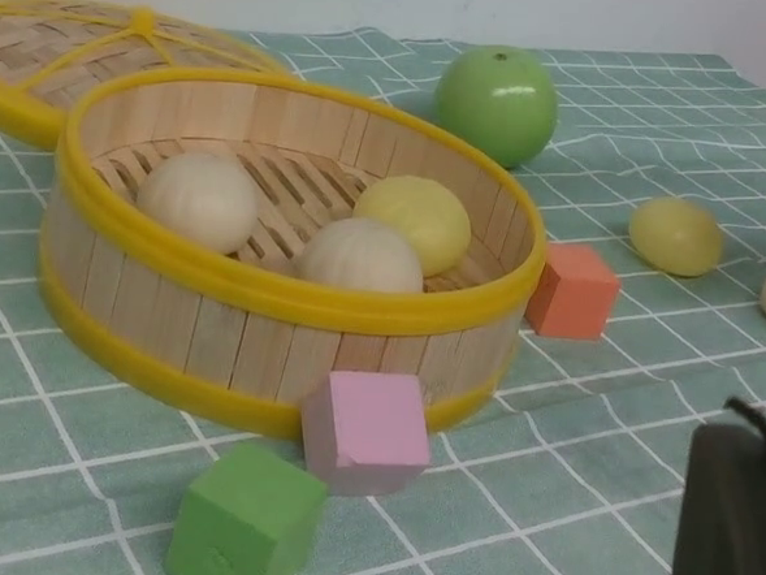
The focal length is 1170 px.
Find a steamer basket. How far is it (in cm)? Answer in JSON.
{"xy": [204, 325], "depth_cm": 42.4}
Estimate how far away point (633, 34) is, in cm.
110.6
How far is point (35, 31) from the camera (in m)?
0.68
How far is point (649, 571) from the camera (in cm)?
42.4
